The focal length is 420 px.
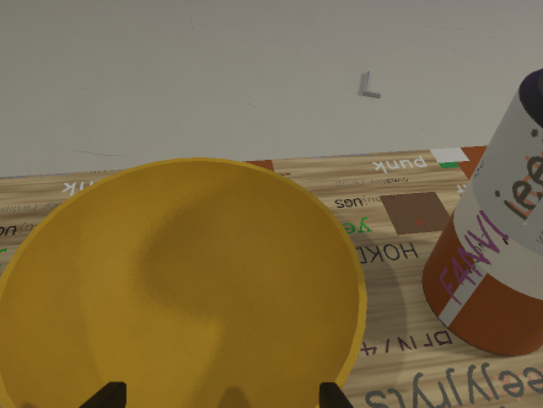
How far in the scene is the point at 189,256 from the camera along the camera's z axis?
228 millimetres

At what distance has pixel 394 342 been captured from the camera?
206mm

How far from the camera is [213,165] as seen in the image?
0.220 meters

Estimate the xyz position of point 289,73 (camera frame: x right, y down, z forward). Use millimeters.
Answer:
(17, -121, 382)

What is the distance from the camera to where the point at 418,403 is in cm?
18.7

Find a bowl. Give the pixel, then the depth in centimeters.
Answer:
(179,317), 20.5 centimeters

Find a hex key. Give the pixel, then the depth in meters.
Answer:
(366, 87), 0.363 meters

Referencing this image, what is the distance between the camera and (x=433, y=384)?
193 millimetres

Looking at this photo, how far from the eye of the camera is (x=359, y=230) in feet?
0.834

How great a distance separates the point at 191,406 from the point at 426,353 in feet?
0.368

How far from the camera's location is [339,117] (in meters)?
0.337

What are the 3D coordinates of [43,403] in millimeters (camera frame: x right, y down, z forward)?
(-81, 71, 152)

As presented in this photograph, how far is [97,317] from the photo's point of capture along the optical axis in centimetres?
19.7
